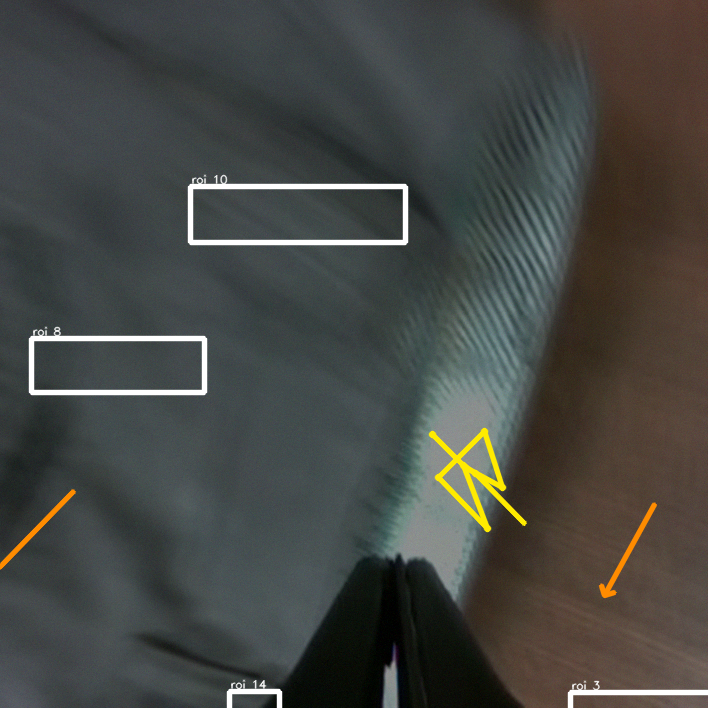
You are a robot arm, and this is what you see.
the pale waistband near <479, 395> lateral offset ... 0.9 in to the right
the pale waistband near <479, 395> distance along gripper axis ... 3.2 in
